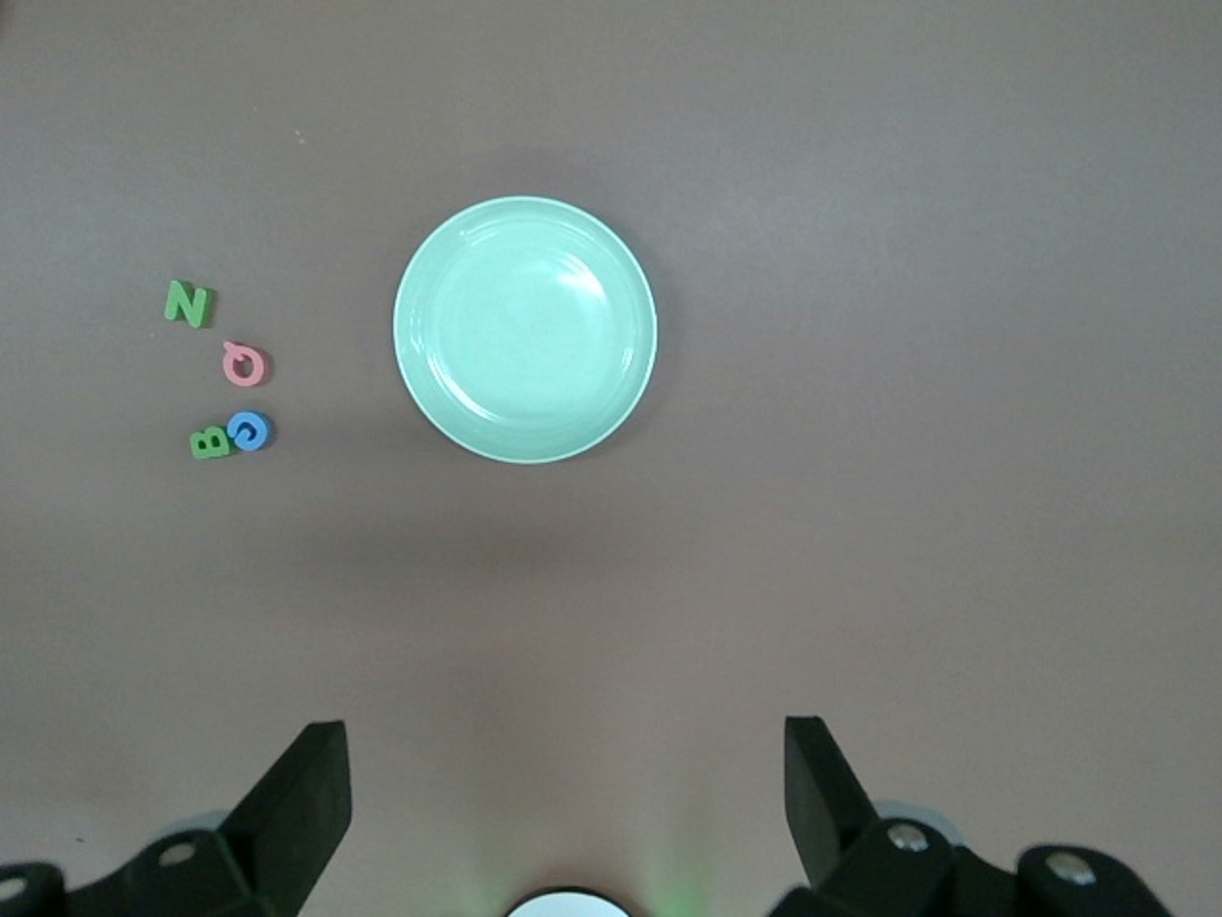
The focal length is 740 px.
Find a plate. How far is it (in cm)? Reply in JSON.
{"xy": [524, 304], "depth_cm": 57.3}
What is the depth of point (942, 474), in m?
0.594
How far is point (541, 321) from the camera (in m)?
0.575
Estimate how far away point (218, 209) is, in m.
0.567
